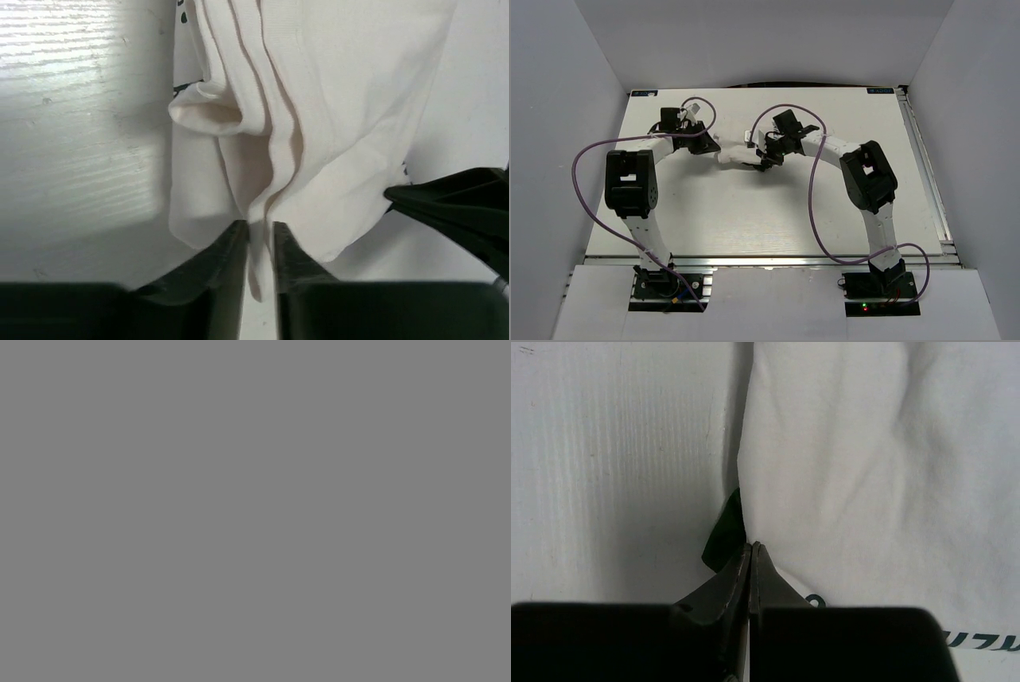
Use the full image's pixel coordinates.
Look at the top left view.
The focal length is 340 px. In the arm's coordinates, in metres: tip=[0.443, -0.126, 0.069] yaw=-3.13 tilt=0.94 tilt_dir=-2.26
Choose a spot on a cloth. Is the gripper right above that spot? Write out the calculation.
Cloth: at (330, 110)
Where the gripper would land: (199, 206)
Error right in the image ≈ 0.028 m
Error up in the image ≈ 0.052 m
Image right, in the arm's axes = (cos(yaw), sin(yaw)) = (cos(-3.13), sin(-3.13)) = (-1.000, -0.012)
Image up, in the arm's axes = (-sin(yaw), cos(yaw)) = (0.012, -1.000)
Move = error right × image right + error up × image up = 0.028 × (-1.000, -0.012) + 0.052 × (0.012, -1.000) = (-0.027, -0.052) m
Target = tip + move = (0.443, -0.126) + (-0.027, -0.052) = (0.416, -0.178) m
Length of the move = √((-0.027)² + (-0.052)²) = 0.059 m
Lined up (within 0.02 m)? 0.059 ≥ 0.02, so no
